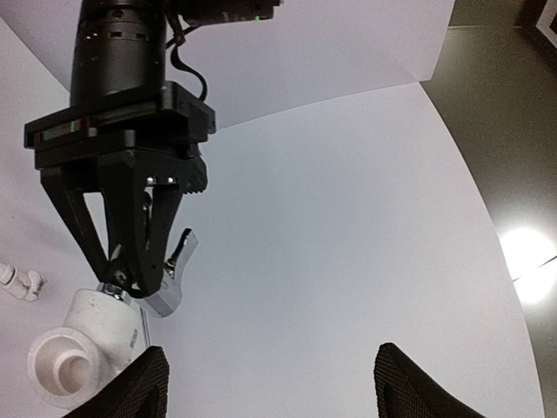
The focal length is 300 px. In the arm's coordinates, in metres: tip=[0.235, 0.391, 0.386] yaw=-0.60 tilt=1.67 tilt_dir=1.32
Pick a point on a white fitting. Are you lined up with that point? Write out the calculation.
White fitting: pixel (76, 357)
Spot straight below the gripper: (82, 386)
Offset right in the image ≈ -0.013 m
Offset up in the image ≈ 0.003 m
Image right, in the arm's axes = (cos(yaw), sin(yaw)) = (cos(-0.60), sin(-0.60)) = (0.825, -0.565)
Image up, in the arm's axes = (-sin(yaw), cos(yaw)) = (0.565, 0.825)
Move = offset right × image right + offset up × image up = -0.013 × (0.825, -0.565) + 0.003 × (0.565, 0.825) = (-0.009, 0.010) m
Goal = tip + move = (0.235, 0.391) + (-0.009, 0.010) = (0.226, 0.401) m
Length of the move = √((-0.009)² + 0.010²) = 0.013 m
Lined up (within 0.02 m)? 0.013 < 0.02, so yes
